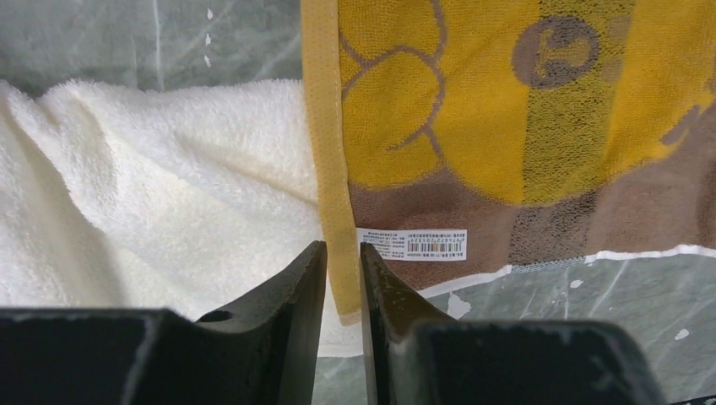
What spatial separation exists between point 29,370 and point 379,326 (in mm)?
52

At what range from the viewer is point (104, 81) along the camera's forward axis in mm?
165

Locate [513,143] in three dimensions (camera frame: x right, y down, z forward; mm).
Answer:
(83, -33, 192)

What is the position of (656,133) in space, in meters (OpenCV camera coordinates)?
(0.159, -0.038, 0.191)

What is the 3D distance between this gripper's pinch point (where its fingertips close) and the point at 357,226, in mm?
39

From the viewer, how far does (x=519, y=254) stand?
0.220 m

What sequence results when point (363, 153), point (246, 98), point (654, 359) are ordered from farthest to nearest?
point (654, 359) → point (363, 153) → point (246, 98)

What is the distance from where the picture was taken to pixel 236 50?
16.5 cm

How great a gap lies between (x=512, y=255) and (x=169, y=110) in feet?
0.648

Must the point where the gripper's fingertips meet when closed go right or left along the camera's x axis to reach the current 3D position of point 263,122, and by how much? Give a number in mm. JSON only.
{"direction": "left", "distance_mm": 34}

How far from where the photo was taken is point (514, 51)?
0.174 meters

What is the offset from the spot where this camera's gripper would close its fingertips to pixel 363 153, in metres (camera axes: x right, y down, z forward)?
(0.009, -0.043, 0.029)

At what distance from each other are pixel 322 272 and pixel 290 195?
4.1 cm

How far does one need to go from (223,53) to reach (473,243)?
6.40 inches

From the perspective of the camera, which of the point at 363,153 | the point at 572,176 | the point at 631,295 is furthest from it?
the point at 631,295

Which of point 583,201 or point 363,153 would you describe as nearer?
point 363,153

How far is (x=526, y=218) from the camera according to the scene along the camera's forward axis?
0.210 m

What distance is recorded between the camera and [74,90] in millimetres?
156

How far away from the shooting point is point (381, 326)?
0.227ft

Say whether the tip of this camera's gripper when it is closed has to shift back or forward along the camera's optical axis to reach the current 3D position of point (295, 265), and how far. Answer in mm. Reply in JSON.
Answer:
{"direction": "back", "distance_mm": 36}

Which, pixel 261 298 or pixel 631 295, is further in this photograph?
pixel 631 295

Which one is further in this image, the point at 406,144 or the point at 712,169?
the point at 712,169

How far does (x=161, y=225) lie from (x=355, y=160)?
3.78 inches

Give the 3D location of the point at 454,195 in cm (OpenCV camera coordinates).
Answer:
(5.3, -0.5, 19.8)

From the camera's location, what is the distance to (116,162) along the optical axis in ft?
0.529

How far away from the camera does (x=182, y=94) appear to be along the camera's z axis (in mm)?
152

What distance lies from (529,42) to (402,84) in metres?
0.066
